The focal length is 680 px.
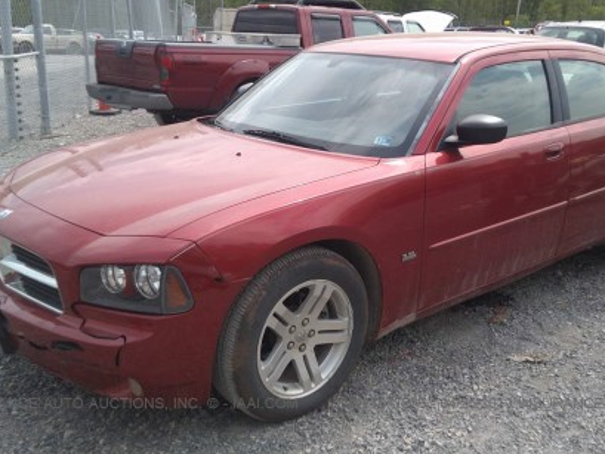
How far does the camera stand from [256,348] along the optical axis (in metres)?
2.68

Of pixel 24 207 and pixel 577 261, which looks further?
pixel 577 261

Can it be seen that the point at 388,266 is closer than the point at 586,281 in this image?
Yes

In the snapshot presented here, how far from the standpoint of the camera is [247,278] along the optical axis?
2.58 meters

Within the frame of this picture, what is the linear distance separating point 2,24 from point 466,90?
22.2ft

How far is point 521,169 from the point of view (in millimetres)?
3584

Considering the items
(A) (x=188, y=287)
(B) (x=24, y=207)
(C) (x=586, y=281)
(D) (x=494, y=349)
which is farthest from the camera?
(C) (x=586, y=281)

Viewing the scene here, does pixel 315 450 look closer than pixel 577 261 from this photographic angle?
Yes

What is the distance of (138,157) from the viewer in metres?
3.33

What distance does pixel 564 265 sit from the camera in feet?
15.8

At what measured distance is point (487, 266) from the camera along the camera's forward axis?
3.57m

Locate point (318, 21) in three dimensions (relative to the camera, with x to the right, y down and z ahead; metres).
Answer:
(0.22, -2.79, 9.15)

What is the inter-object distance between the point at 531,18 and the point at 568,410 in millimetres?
60762

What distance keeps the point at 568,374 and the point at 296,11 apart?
683cm

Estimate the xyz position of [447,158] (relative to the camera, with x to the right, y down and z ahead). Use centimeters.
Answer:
(70, -33, 325)

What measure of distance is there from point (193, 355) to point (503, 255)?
6.17 feet

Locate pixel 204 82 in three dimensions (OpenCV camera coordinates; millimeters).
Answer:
(-1161, -1727, 8076)

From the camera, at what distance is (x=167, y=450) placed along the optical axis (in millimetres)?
2765

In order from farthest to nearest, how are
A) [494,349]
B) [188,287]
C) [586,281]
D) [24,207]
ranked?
1. [586,281]
2. [494,349]
3. [24,207]
4. [188,287]

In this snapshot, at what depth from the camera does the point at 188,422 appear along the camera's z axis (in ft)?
9.63

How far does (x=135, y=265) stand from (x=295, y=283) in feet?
2.10

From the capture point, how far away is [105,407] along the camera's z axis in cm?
304

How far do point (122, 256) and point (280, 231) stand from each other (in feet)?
1.97
